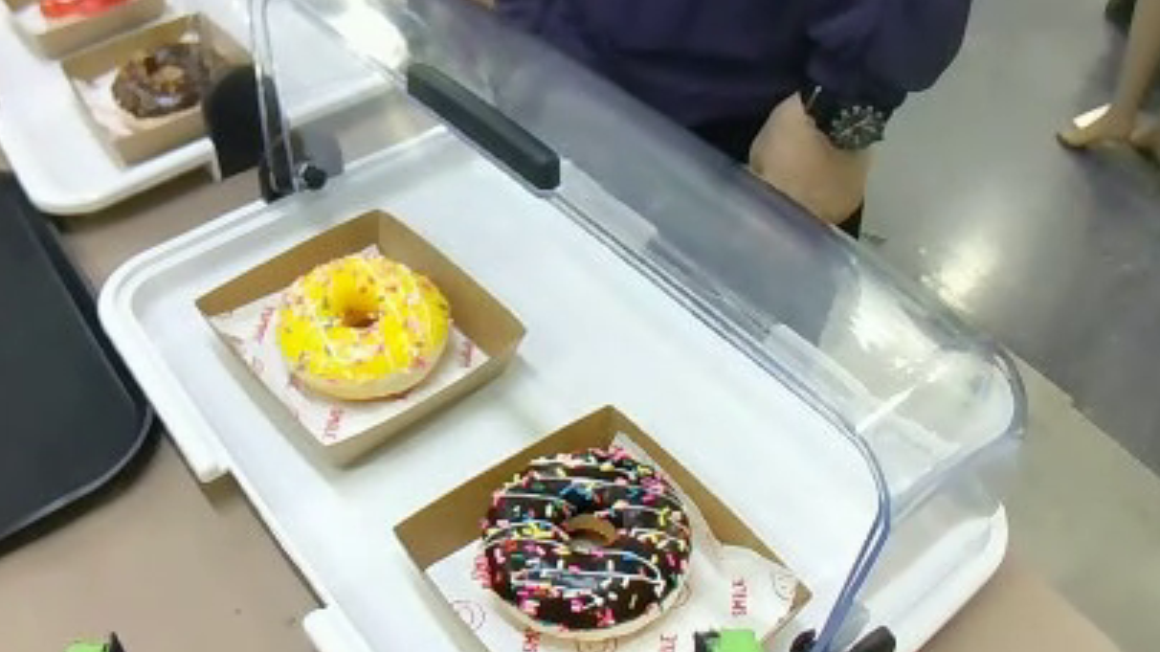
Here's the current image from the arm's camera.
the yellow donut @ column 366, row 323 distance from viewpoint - 0.567 m
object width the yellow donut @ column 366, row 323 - 0.093 m
